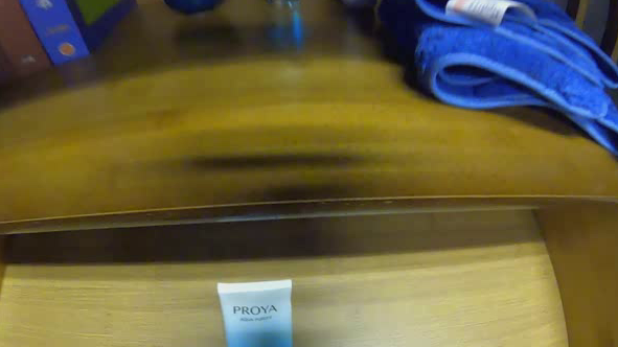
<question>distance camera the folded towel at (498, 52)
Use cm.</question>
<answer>14.2 centimeters</answer>
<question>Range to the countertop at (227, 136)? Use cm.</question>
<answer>15.2 centimeters</answer>
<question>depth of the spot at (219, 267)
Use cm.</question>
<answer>22.3 centimeters</answer>
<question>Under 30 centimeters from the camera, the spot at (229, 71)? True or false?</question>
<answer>true</answer>
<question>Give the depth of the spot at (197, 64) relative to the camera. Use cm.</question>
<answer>19.9 centimeters</answer>
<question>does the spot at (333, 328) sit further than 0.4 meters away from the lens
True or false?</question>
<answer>false</answer>
